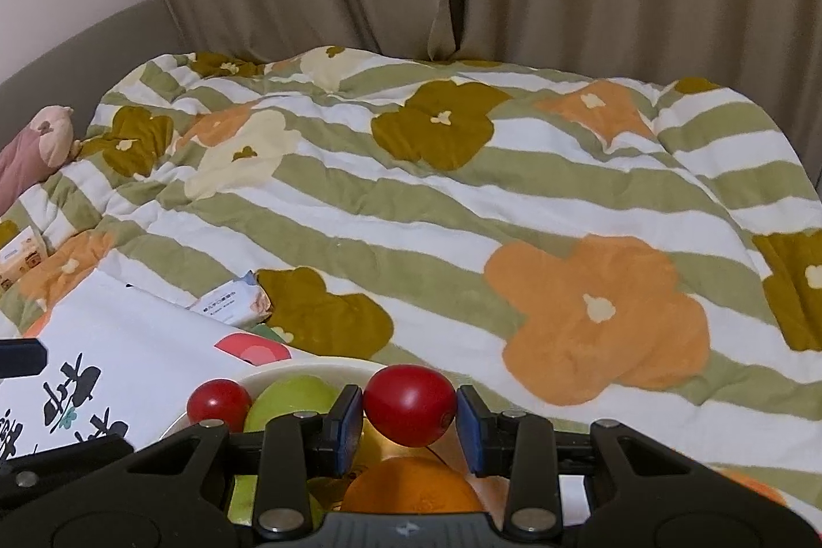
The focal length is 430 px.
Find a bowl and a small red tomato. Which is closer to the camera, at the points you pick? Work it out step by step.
Bowl: at (340, 371), depth: about 21.1 cm
Small red tomato: at (410, 403), depth: about 13.3 cm
Compare the depths: 13.3 < 21.1
Closer: small red tomato
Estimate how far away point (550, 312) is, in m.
0.47
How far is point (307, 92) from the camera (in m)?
0.96
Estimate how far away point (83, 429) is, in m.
0.24
